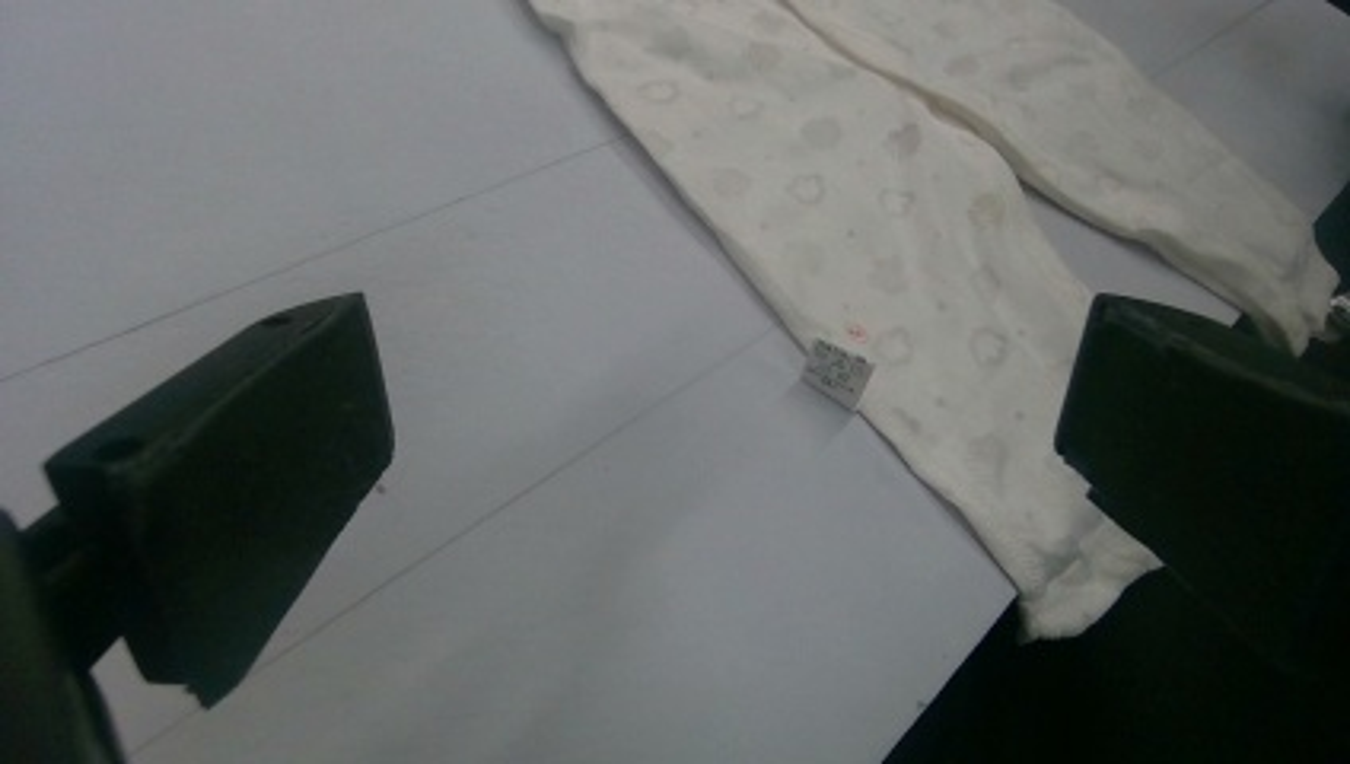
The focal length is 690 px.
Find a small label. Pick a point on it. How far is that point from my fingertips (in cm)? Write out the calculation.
Where the fingertips would meet: pixel (705, 352), depth ~ 10.8 cm
Small label: pixel (842, 370), depth ~ 20.6 cm
Ahead = object depth - fingertip depth = 20.6 - 10.8 = 9.8 cm
Right of the fingertips ~ 4.5 cm
Down from the fingertips ~ 0.1 cm
Total distance = sqrt(ahead**2 + right**2 + down**2) = sqrt(9.8**2 + 4.5**2 + 0.1**2) = 10.8 cm
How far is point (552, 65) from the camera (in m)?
0.263
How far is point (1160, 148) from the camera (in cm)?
33.2
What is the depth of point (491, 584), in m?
0.166
